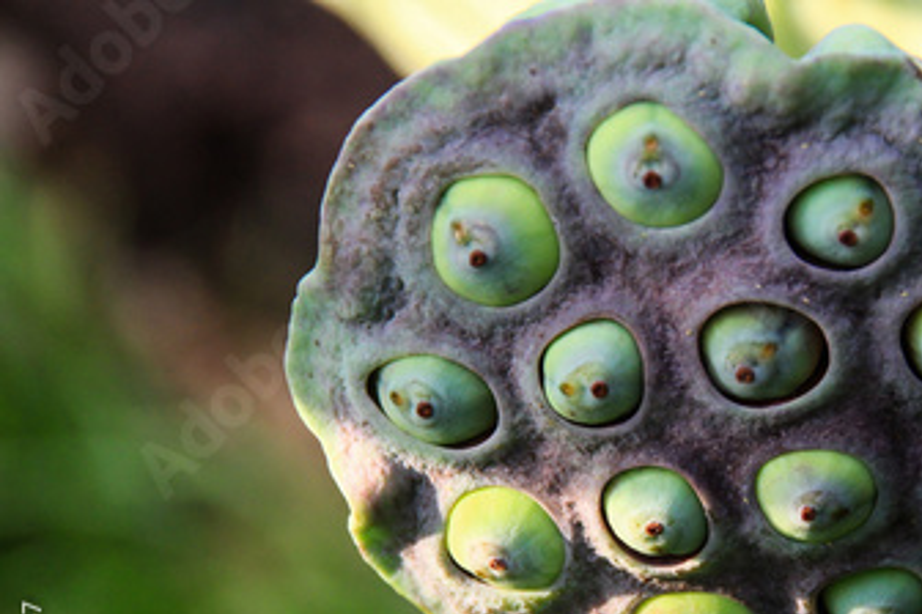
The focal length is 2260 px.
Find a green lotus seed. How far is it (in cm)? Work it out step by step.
Pixel: (654, 165)
Edges: (596, 130), (712, 204)
Size in the image = √((712 - 596)² + (204 - 130)²) = 138 px
Actual size ≈ 1.3 cm
Depth = focal length × actual size / size in the image = 2260 × 1.3 / 138 = 21.3 cm
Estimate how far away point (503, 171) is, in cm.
21.9
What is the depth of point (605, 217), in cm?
21.9
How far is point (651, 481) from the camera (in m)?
0.228
